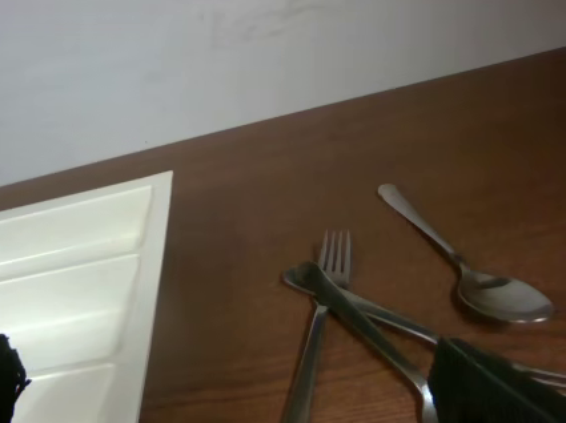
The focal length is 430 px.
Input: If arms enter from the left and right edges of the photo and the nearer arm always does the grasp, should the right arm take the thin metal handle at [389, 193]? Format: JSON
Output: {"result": "yes"}
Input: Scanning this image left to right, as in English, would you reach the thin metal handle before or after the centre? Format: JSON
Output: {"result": "after"}
